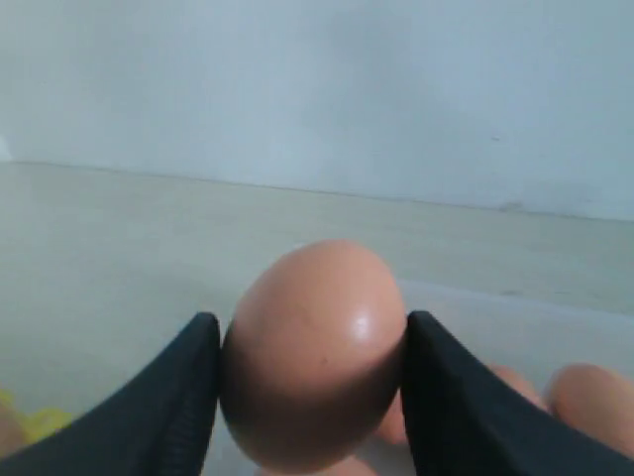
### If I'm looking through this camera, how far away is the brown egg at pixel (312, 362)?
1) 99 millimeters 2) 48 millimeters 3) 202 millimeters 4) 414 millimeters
1

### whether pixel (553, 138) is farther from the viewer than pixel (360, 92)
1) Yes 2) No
2

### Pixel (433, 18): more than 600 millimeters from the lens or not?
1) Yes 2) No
2

